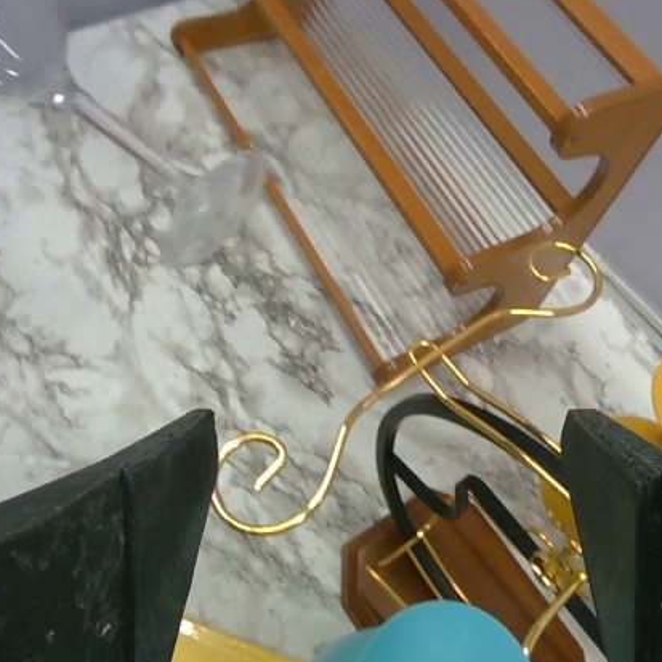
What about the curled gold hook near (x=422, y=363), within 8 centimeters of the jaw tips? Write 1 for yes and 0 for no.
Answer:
0
